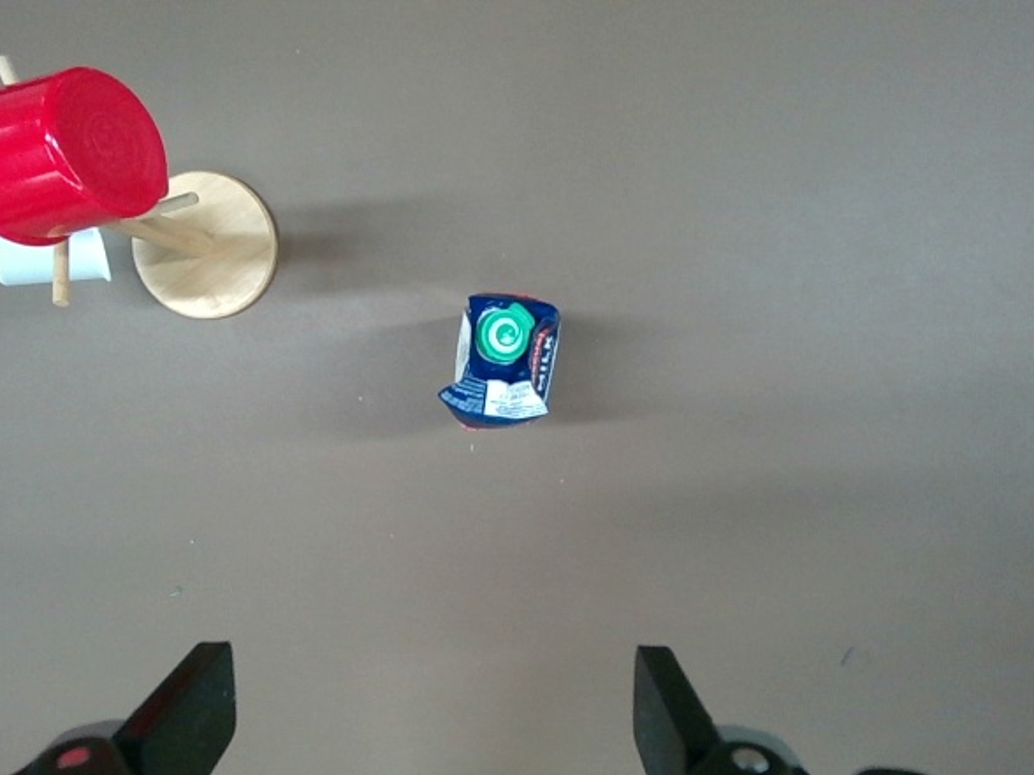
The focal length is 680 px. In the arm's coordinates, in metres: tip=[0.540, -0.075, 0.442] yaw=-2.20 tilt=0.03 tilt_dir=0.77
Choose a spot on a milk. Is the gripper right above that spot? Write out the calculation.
Milk: pixel (505, 361)
Spot straight below the gripper: (482, 457)
Gap right in the picture ≈ 0.021 m
Gap up in the picture ≈ 0.082 m
Picture right, in the arm's axes = (cos(yaw), sin(yaw)) = (cos(-2.20), sin(-2.20)) = (-0.589, -0.808)
Picture up, in the arm's axes = (-sin(yaw), cos(yaw)) = (0.808, -0.589)
Move = gap right × picture right + gap up × picture up = 0.021 × (-0.589, -0.808) + 0.082 × (0.808, -0.589) = (0.054, -0.065) m
Target = tip + move = (0.540, -0.075) + (0.054, -0.065) = (0.594, -0.140) m
Distance to move = √(0.054² + (-0.065)²) = 0.085 m
Lined up (within 0.02 m)? 0.085 ≥ 0.02, so no
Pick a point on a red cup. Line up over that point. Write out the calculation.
Red cup: pixel (50, 150)
Spot straight below the gripper: (482, 457)
Gap right in the picture ≈ -0.170 m
Gap up in the picture ≈ 0.173 m
Picture right, in the arm's axes = (cos(yaw), sin(yaw)) = (cos(-2.20), sin(-2.20)) = (-0.589, -0.808)
Picture up, in the arm's axes = (-sin(yaw), cos(yaw)) = (0.808, -0.589)
Move = gap right × picture right + gap up × picture up = -0.170 × (-0.589, -0.808) + 0.173 × (0.808, -0.589) = (0.240, 0.035) m
Target = tip + move = (0.540, -0.075) + (0.240, 0.035) = (0.780, -0.040) m
Distance to move = √(0.240² + 0.035²) = 0.243 m
Lined up before the move (within 0.02 m)? 0.243 ≥ 0.02, so no
